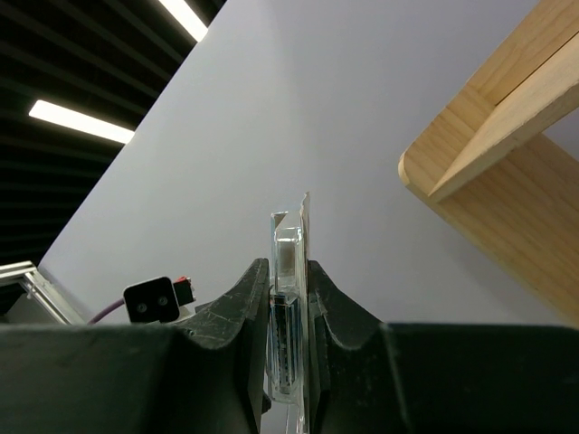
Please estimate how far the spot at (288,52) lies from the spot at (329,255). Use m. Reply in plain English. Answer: Roughly 0.380 meters in a straight line.
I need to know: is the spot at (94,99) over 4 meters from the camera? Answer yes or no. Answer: no
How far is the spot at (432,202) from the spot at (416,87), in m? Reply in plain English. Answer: Estimated: 0.296 meters.
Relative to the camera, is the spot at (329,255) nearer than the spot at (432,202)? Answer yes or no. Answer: no
